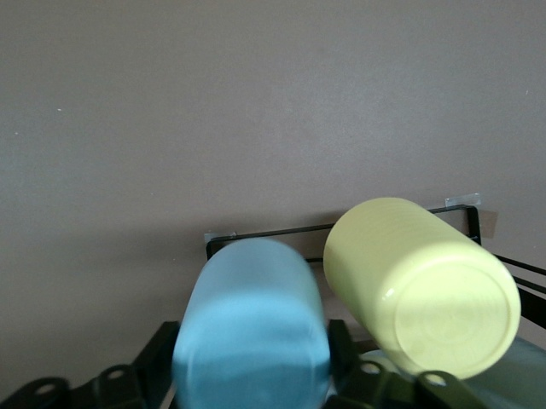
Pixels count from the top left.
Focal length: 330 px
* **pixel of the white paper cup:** not visible
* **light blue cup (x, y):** <251, 328>
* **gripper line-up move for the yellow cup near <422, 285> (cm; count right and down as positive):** +6.8, -3.5
